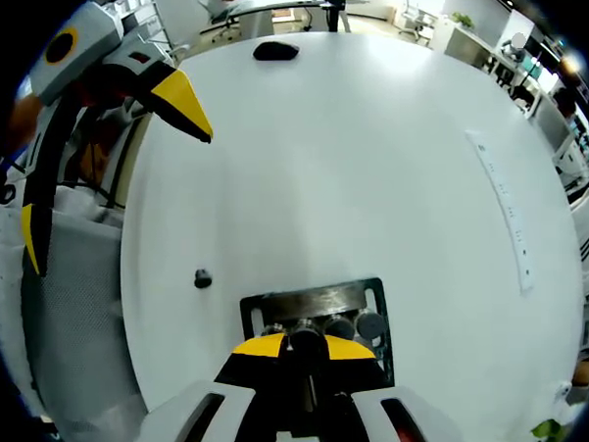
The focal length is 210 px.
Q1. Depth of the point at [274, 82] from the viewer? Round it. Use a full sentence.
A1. The point at [274, 82] is at a depth of 30 cm.

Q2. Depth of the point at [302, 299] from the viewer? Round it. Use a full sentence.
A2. The point at [302, 299] is at a depth of 14 cm.

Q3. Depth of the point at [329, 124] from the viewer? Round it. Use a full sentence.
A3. The point at [329, 124] is at a depth of 26 cm.

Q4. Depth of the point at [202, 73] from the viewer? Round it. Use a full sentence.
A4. The point at [202, 73] is at a depth of 34 cm.

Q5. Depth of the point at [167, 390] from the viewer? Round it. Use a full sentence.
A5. The point at [167, 390] is at a depth of 15 cm.

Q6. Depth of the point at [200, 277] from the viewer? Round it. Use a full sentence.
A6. The point at [200, 277] is at a depth of 18 cm.

